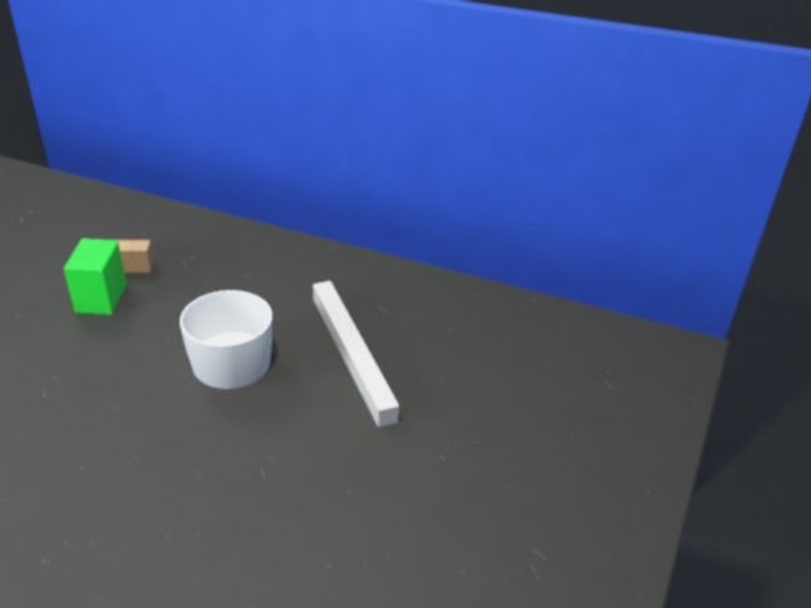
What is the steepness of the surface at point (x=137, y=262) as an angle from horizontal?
90°
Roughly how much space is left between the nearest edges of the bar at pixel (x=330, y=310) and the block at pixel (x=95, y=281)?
0.197 m
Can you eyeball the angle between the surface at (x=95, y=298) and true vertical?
0°
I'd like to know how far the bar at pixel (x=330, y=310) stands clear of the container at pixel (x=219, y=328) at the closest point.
0.062 m
